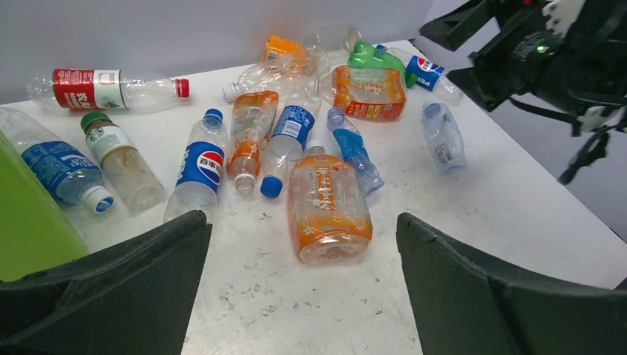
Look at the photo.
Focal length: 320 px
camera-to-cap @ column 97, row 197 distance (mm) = 403
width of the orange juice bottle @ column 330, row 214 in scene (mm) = 106
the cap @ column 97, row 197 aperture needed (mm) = 34
